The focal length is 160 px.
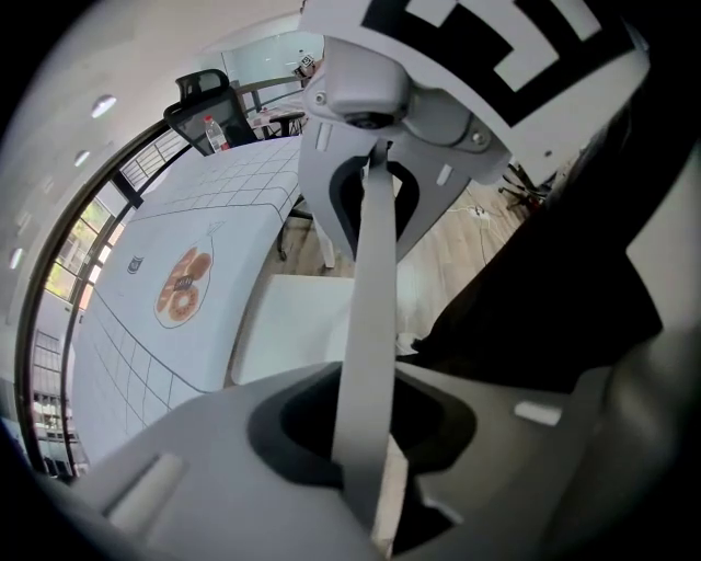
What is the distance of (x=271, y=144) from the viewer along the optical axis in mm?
421

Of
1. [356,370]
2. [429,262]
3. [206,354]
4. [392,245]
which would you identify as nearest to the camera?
[356,370]

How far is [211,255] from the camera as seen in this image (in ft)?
0.736

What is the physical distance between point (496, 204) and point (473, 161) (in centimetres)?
211.1

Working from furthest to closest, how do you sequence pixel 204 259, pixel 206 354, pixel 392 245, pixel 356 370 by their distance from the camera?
pixel 204 259 > pixel 206 354 > pixel 392 245 > pixel 356 370

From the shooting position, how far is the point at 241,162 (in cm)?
37.0

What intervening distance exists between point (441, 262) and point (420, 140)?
1.138 metres

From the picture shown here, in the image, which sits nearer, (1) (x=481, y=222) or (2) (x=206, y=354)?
(2) (x=206, y=354)

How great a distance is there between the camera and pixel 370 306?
0.081m

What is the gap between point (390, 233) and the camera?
0.327 feet

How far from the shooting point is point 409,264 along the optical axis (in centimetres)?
105.0

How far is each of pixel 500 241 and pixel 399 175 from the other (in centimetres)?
160.3

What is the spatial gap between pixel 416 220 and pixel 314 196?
0.223 feet

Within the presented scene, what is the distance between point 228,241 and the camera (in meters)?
0.236

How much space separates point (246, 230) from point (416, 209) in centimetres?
27.1

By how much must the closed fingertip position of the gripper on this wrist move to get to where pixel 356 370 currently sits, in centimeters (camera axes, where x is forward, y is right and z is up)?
(-4.4, -0.7, 1.5)

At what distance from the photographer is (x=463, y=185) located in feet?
0.242

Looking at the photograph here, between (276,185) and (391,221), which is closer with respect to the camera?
(391,221)

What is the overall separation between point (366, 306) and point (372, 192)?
0.078 metres

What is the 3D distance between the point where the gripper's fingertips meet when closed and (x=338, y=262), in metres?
0.966

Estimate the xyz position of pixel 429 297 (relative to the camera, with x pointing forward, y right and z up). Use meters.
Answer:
(0.935, 0.451, -0.100)

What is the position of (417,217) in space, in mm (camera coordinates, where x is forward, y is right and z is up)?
(100, 41, 41)

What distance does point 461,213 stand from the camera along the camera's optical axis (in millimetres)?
1279

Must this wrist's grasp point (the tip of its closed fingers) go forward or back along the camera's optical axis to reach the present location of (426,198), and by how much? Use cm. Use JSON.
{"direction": "back", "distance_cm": 2.2}

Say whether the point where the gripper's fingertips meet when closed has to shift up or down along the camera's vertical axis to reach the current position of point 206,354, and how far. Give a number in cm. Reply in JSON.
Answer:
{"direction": "down", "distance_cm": 4.1}

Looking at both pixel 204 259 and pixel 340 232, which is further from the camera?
pixel 204 259

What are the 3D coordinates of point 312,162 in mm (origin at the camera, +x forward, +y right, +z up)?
(79, -23, 66)
